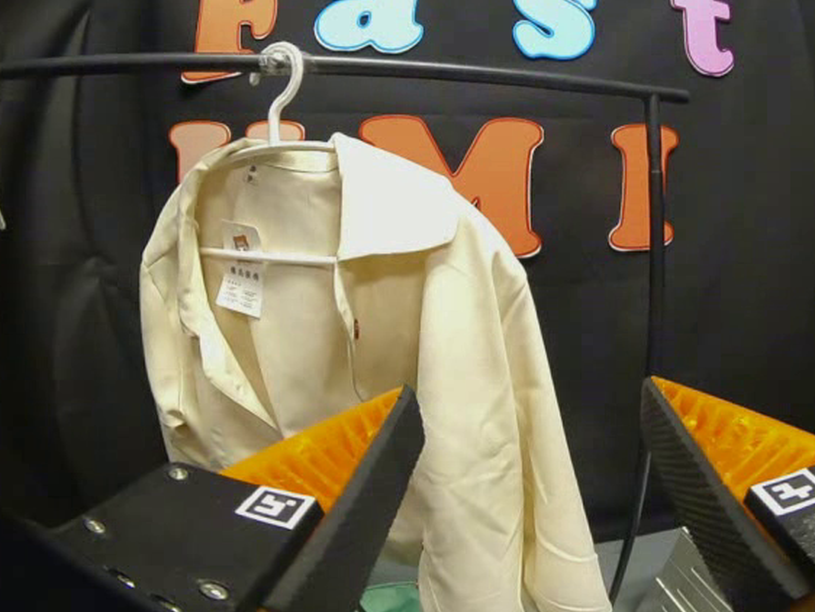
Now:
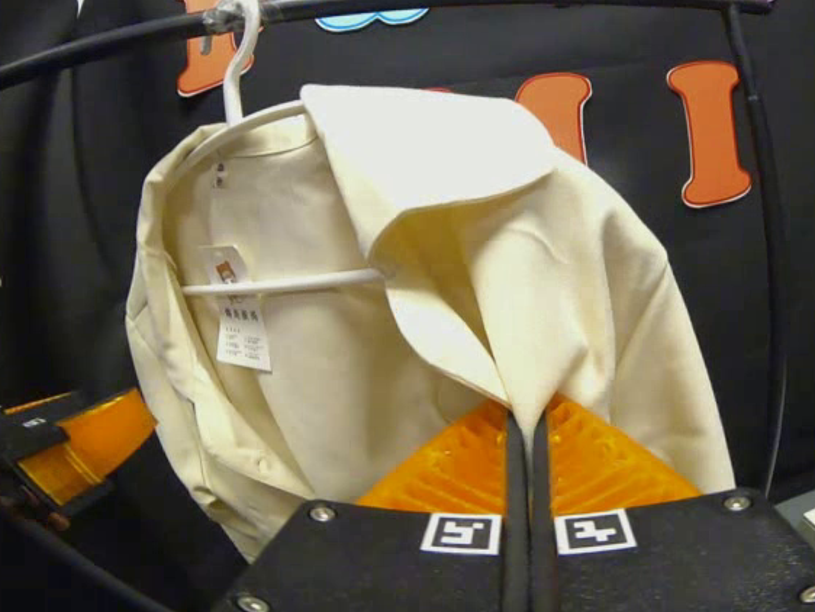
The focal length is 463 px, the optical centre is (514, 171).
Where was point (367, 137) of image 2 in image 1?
[372, 174]
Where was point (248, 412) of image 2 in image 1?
[236, 347]
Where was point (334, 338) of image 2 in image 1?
[320, 299]
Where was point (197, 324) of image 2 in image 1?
[206, 277]
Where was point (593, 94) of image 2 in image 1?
[544, 142]
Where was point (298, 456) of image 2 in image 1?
[268, 384]
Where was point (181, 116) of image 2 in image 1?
[180, 98]
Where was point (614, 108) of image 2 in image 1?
[560, 155]
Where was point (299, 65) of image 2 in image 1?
hidden
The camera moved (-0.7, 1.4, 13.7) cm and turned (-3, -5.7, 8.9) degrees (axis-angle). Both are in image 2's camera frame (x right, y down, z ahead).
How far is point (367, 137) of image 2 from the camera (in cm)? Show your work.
Match in image 1: (372, 174)
Lens distortion: small
Corrected for the turn = (372, 174) rotated by (3, 5.7, -8.9) degrees = (421, 168)
Disparity in x = 421 - 367 = 54 px
Pixels from centre = 421 - 514 = -93 px
Depth = (focal length × move right - pixels from centre × move ahead) / disparity = (463 × (-0.7) - (-93) × 13.7) / 54 = (-324.1 - (-1274.1)) / 54 = 950 / 54 = 17.6 cm
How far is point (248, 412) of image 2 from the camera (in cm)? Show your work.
Match in image 1: (236, 347)
Lens distortion: too large to triangulate
Estimated depth ≈ 24.3 cm
